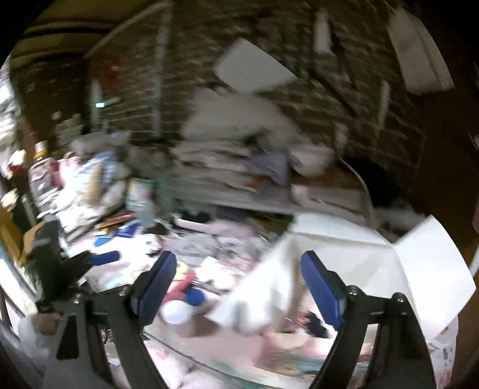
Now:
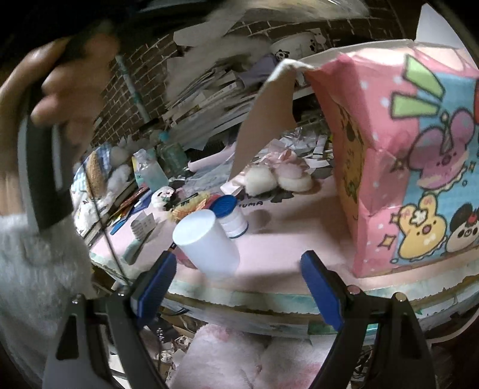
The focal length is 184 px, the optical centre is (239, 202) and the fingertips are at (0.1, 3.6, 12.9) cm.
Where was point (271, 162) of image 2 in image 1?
[238, 266]
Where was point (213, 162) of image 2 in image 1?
[197, 228]
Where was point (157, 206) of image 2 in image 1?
[143, 251]
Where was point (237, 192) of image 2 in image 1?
[207, 281]
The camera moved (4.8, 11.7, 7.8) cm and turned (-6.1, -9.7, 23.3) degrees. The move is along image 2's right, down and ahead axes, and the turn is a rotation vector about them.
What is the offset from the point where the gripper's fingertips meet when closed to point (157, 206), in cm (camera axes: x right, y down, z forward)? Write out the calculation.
Match in image 1: (143, 251)
Lens distortion: too large to triangulate
Depth by eye ≈ 29.5 cm
Right of the camera ≈ -14.1 cm
Down from the camera ≈ 0.7 cm
From the fingertips = (right, down, depth) − fingertips = (-14.1, 0.7, 29.5) − (0.1, 3.6, 12.9) = (-14.2, -2.9, 16.6) cm
Between the fingers? no
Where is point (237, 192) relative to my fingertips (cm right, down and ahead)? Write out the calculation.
Match in image 1: (207, 281)
Lens distortion: too large to triangulate
Depth by eye ≈ 23.1 cm
Right of the camera = (x − centre x) × depth / focal length = (237 − 239) × 23.1 / 184 = -0.3 cm
Down from the camera = (y − centre y) × depth / focal length = (192 − 202) × 23.1 / 184 = -1.3 cm
From the fingertips = (right, down, depth) − fingertips = (-0.3, -1.3, 23.1) − (0.1, 3.6, 12.9) = (-0.4, -4.9, 10.2) cm
Between the fingers? no
